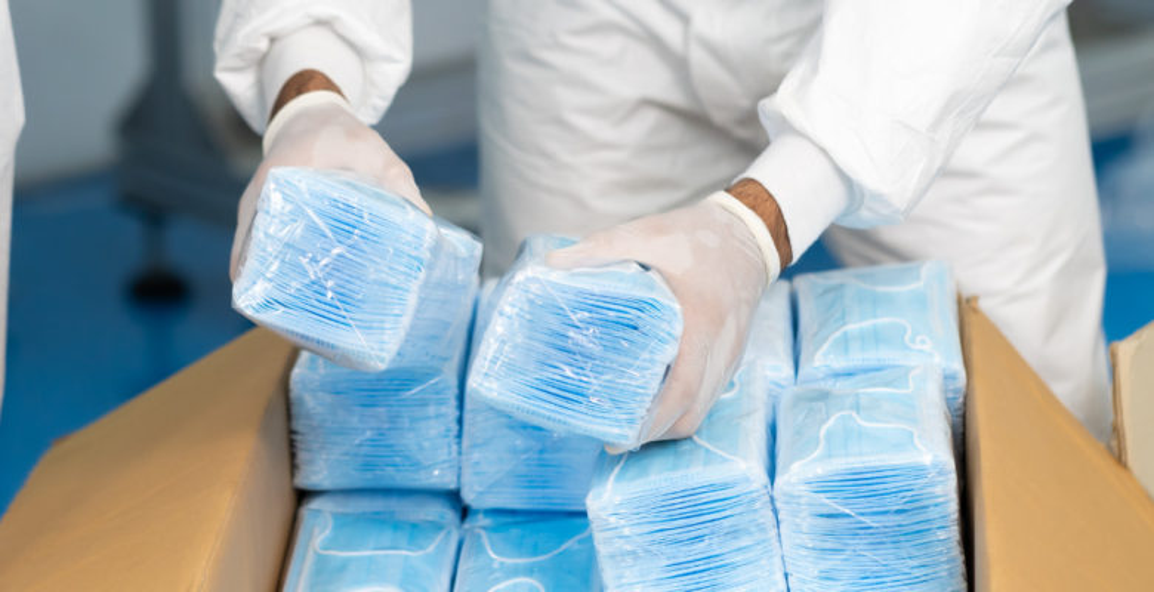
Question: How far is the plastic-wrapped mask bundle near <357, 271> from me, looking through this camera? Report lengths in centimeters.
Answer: Somewhere near 87.6cm.

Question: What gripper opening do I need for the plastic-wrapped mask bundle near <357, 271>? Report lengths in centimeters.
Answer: Just about 10.3cm.

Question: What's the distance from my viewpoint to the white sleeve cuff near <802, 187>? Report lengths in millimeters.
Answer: Depth: 983mm.

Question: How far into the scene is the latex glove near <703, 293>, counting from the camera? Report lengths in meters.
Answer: Roughly 0.926m from the viewpoint.

